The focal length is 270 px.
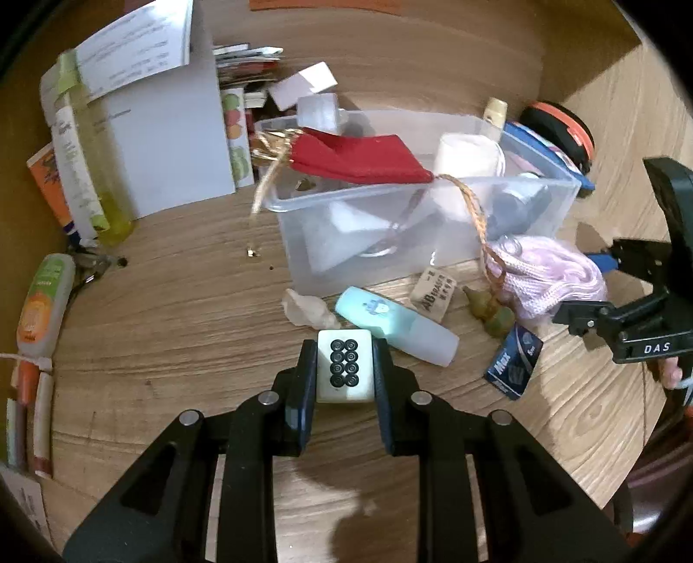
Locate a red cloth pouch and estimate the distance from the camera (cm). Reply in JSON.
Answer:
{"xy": [360, 158], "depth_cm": 12.1}

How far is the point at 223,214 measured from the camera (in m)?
0.225

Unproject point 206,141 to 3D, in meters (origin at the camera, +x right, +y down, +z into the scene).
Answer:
(-0.133, -0.132, 0.203)

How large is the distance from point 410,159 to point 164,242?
0.697 ft

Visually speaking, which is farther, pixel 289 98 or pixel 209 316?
pixel 289 98

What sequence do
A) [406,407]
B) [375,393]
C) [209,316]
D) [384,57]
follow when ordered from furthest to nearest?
[384,57] → [209,316] → [375,393] → [406,407]

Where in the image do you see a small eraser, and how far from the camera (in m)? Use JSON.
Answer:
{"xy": [435, 291], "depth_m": 0.157}

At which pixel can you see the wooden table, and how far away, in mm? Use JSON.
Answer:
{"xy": [173, 312], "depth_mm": 150}

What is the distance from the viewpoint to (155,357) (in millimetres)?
128

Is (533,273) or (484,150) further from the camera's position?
(484,150)

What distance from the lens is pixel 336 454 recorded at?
0.339ft

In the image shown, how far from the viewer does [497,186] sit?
134mm

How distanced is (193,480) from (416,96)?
0.461 m

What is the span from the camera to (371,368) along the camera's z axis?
0.109 m

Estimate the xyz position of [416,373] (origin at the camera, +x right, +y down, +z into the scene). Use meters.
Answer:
(0.037, 0.050, 0.132)

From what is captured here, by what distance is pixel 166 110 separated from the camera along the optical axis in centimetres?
16.4

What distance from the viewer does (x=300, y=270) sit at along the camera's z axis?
0.456ft

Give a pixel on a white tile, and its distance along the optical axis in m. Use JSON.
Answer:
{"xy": [345, 365], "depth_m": 0.109}

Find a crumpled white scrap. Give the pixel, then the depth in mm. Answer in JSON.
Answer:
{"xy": [309, 309], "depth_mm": 143}

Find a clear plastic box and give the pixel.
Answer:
(390,243)

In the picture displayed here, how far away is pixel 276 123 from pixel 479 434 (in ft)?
0.838

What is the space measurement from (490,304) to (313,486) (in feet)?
0.461

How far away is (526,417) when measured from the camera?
4.33 inches
